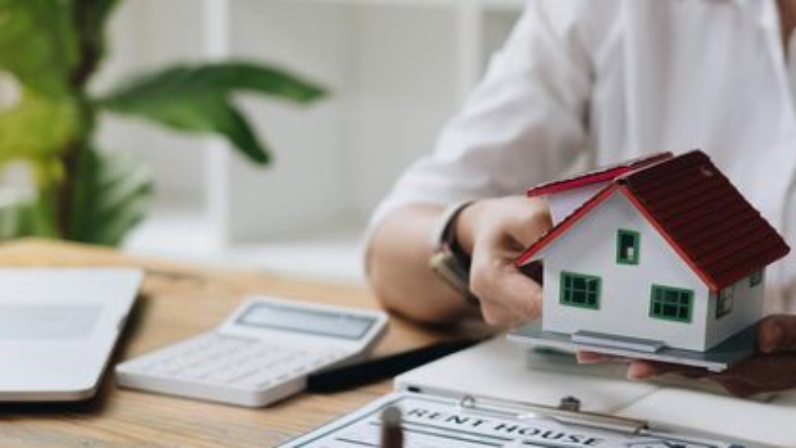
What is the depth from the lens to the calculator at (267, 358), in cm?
133.3
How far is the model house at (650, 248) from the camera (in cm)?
108.1
